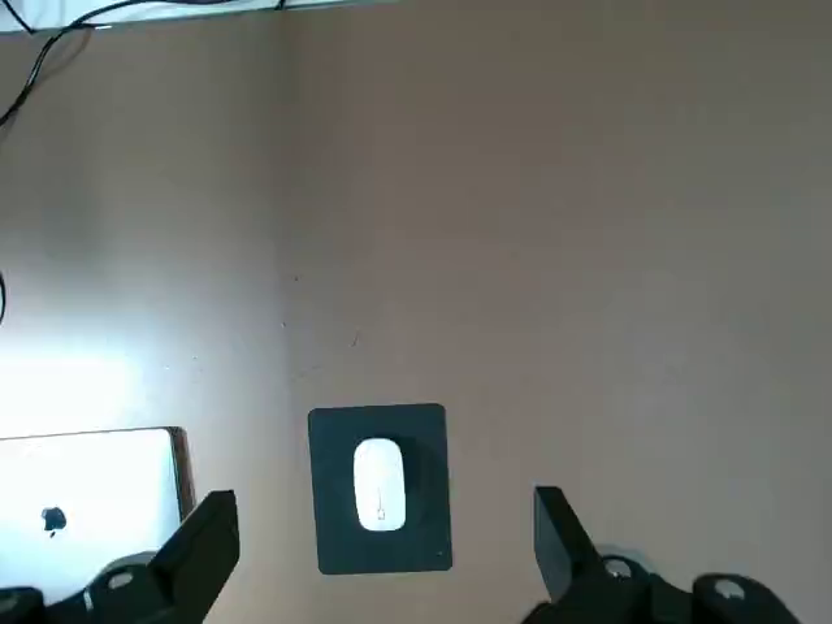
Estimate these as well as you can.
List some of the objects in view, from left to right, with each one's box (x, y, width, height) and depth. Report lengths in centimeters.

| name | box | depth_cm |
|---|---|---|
| silver laptop | [0, 429, 182, 175] | 61.1 |
| black mouse pad | [308, 404, 144, 171] | 60.8 |
| white computer mouse | [354, 438, 52, 94] | 57.8 |

